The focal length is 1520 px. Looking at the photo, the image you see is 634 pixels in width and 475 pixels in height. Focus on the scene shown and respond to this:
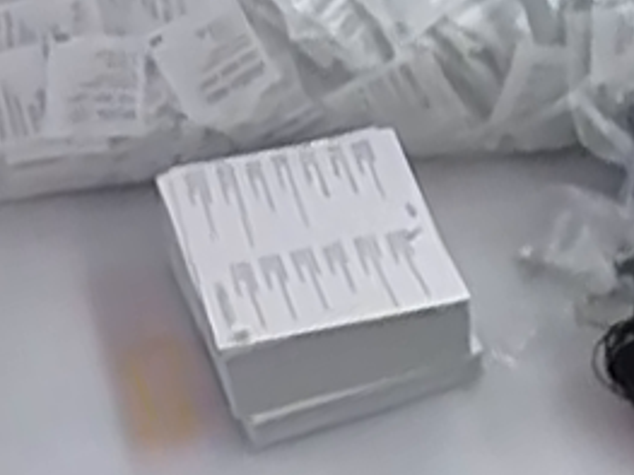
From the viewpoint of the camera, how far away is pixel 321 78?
1.979 feet

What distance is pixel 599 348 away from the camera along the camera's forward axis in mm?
552

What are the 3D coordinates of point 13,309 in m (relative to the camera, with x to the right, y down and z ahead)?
(-0.119, 0.028, 0.599)

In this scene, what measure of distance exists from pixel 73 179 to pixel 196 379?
121mm

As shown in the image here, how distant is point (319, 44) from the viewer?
0.600 metres

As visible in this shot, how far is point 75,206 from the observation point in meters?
0.639

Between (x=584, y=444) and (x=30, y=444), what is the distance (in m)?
0.196

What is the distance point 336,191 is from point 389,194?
0.80 inches

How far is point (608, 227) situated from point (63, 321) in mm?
211

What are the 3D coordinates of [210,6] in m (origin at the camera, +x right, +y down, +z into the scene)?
(-0.042, -0.092, 0.601)

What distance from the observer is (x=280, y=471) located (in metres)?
0.545

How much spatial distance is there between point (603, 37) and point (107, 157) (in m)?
0.208

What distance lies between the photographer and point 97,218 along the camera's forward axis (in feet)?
2.095

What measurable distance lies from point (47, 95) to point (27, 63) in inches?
0.67

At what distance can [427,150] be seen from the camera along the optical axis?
0.640m

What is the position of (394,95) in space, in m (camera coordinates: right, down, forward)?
(0.031, -0.058, 0.613)

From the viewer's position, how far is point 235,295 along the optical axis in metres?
0.536

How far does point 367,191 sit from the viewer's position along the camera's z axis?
1.900 ft
